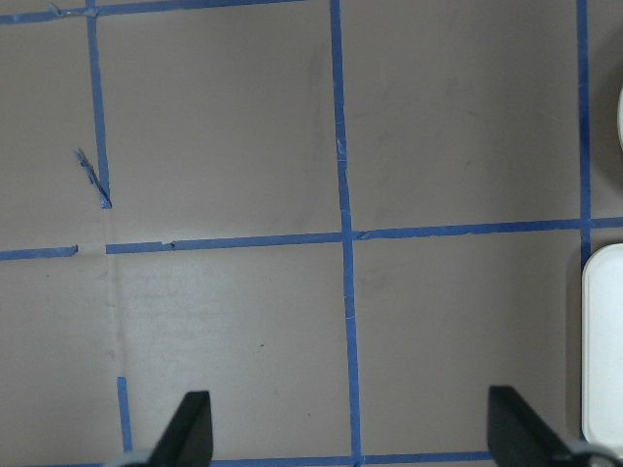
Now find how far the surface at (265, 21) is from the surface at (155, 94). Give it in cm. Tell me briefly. Roughly 13.2 centimetres.
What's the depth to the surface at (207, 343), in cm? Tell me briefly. Close to 47.9 centimetres.
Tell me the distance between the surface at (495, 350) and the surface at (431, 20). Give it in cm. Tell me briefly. Roughly 33.7 centimetres in a straight line.
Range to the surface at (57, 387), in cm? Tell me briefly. It's 49.0 centimetres away.
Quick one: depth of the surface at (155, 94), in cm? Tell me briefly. Maybe 46.0 centimetres.
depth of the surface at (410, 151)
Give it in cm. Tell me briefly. 45.5 centimetres, roughly.
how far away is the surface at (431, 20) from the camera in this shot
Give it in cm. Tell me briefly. Roughly 44.3 centimetres from the viewpoint.
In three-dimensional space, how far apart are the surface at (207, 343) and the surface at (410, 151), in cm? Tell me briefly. That's roughly 28.8 centimetres.
